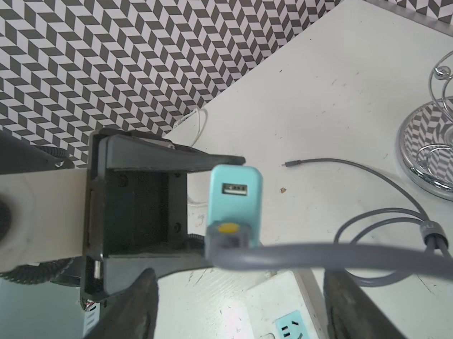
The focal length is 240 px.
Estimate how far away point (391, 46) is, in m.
0.466
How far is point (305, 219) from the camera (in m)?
0.367
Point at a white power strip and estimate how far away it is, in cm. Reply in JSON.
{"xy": [293, 297], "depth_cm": 7.5}
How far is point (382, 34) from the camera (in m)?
0.493
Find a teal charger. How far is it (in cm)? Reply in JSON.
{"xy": [236, 181], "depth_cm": 11.3}
